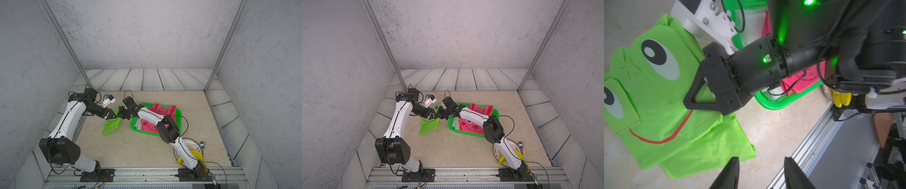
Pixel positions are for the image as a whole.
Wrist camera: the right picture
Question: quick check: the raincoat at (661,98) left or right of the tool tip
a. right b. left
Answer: b

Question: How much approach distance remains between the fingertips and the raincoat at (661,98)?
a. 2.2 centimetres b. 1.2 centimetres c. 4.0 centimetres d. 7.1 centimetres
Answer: d

